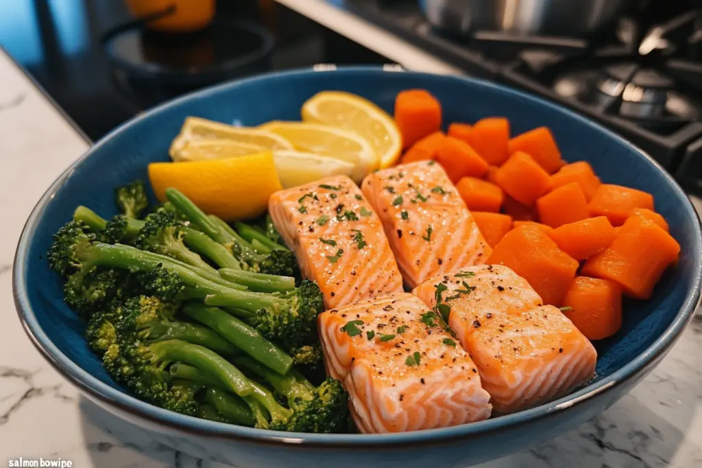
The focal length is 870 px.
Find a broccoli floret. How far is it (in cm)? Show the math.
Position in the image: (280, 314)
Endpoints: (206, 297), (316, 323)
Size in the image = sqrt((316 - 206)**2 + (323 - 297)**2) = 113 px
Real size ~ 4.6 cm
Distance from the camera = focal length * real size / size in the image = 870 * 4.6 / 113 = 35.4 cm
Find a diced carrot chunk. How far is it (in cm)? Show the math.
Position in the image: (635, 257)
Endpoints: (588, 275), (672, 237)
Size in the image = sqrt((672 - 588)**2 + (275 - 237)**2) = 92 px
Real size ~ 4.0 cm
Distance from the camera = focal length * real size / size in the image = 870 * 4.0 / 92 = 37.8 cm
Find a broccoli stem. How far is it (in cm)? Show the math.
Position in the image: (150, 264)
Endpoints: (80, 247), (244, 287)
Size in the image = sqrt((244 - 80)**2 + (287 - 247)**2) = 169 px
Real size ~ 7.1 cm
Distance from the camera = focal length * real size / size in the image = 870 * 7.1 / 169 = 36.6 cm
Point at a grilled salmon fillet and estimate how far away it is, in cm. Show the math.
Position in the image: (511, 335)
Endpoints: (439, 276), (572, 388)
Size in the image = sqrt((572 - 439)**2 + (388 - 276)**2) = 174 px
Real size ~ 6.9 cm
Distance from the camera = focal length * real size / size in the image = 870 * 6.9 / 174 = 34.5 cm
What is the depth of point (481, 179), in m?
0.46
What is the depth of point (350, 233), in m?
0.40
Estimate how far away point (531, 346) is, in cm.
34.0
